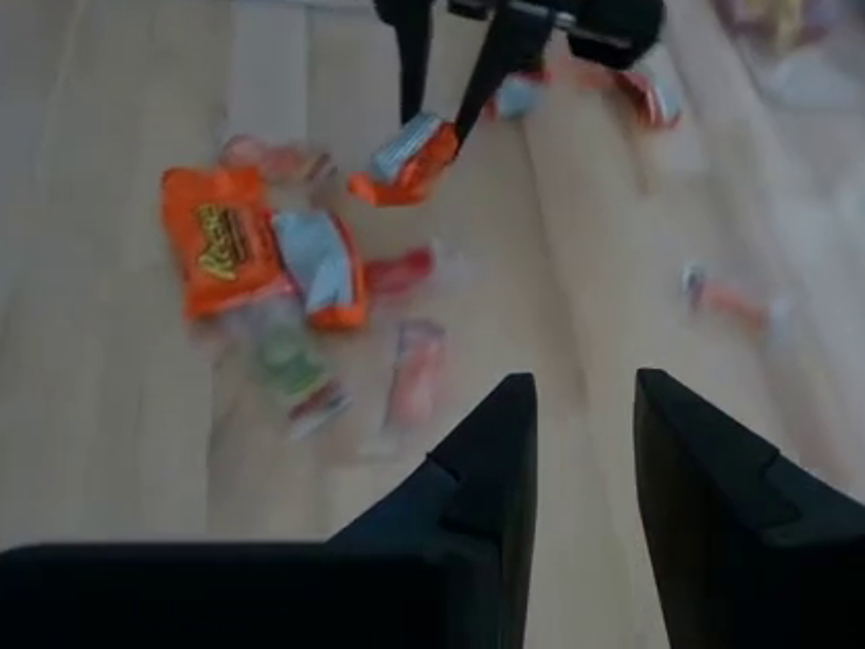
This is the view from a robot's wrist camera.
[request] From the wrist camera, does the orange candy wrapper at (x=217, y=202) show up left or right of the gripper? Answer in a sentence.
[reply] To reach the orange candy wrapper at (x=217, y=202), the hand has to go left.
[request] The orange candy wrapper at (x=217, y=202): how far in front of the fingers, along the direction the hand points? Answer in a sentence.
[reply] The forward offset of the orange candy wrapper at (x=217, y=202) from the gripper's fingertips along the approach axis is 0.243 m.
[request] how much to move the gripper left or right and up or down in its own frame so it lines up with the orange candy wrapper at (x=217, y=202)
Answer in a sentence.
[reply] In the gripper frame, pointing the fingers straight at the orange candy wrapper at (x=217, y=202) calls for a shift of 0.161 m left and 0.029 m down.
